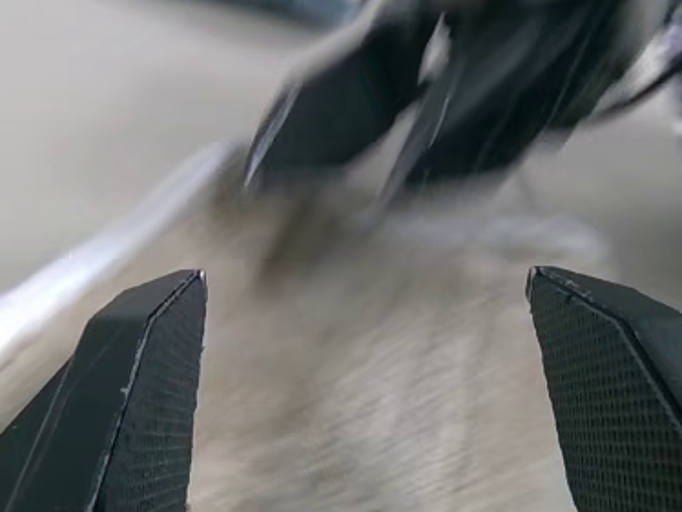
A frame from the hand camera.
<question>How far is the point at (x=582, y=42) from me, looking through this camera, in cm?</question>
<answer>17 cm</answer>
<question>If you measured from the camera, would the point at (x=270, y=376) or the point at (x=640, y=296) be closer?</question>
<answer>the point at (x=640, y=296)</answer>
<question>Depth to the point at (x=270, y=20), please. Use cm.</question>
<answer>39 cm</answer>
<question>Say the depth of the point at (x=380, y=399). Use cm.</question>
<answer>19 cm</answer>
